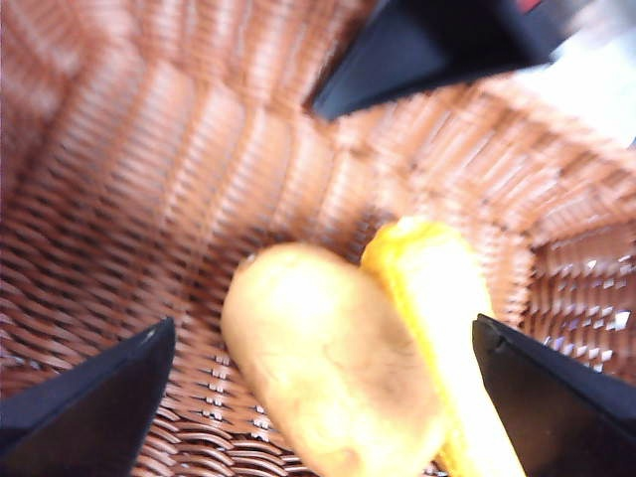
Would turning the camera to the left make the basket at pixel 166,153 drift toward the edge of the frame? -> No.
After a quarter turn to the left, which edge would the basket at pixel 166,153 be closer to, the top or bottom? -> Bottom.
